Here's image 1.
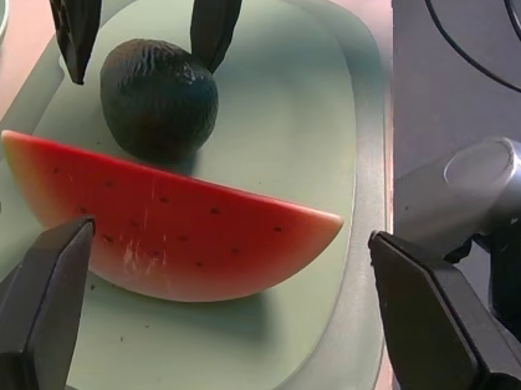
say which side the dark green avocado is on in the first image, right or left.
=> left
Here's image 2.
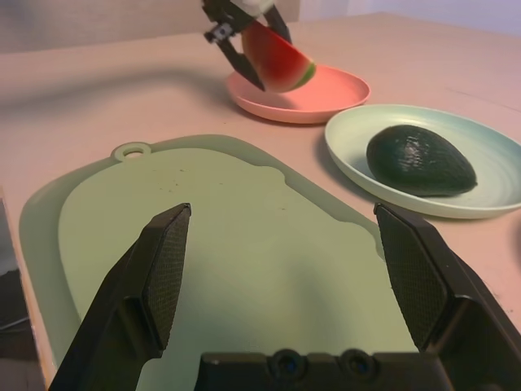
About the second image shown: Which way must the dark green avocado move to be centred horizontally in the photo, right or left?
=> left
